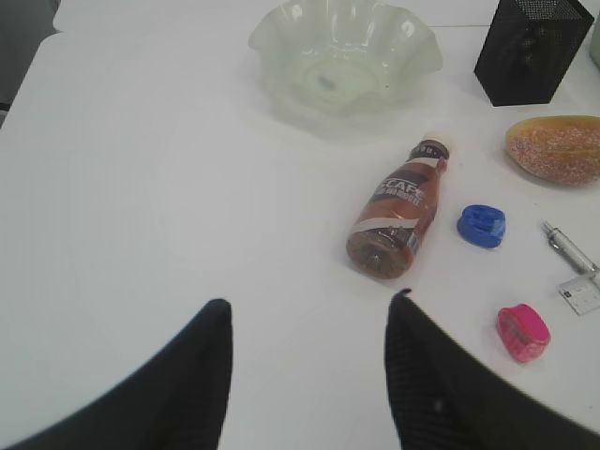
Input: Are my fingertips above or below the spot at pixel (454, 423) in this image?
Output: Above
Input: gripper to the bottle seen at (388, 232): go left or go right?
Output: Right
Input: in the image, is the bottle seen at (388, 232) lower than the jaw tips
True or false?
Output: False
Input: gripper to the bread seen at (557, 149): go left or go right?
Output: Right
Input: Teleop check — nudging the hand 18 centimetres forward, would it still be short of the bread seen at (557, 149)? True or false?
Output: True
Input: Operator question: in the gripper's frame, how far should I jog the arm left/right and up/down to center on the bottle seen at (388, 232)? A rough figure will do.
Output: Right by 3 inches, then down by 3 inches
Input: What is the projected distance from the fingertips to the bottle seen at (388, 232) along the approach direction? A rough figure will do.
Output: 9 inches
